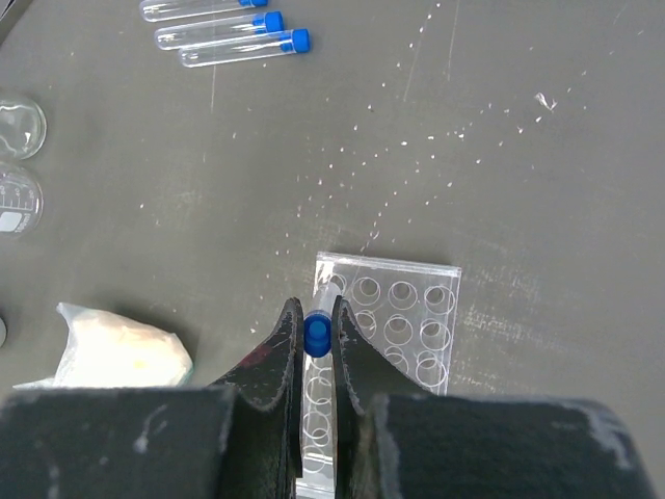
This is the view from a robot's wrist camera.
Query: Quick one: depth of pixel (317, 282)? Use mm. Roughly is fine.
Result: Roughly 253mm
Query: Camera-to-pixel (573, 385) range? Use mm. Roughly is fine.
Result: Roughly 231mm
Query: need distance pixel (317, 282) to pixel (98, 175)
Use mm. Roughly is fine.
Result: Roughly 168mm
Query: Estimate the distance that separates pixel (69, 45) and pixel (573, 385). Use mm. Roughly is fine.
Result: Roughly 390mm
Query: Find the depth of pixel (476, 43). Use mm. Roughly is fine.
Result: Roughly 237mm
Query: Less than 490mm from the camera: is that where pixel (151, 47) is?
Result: Yes
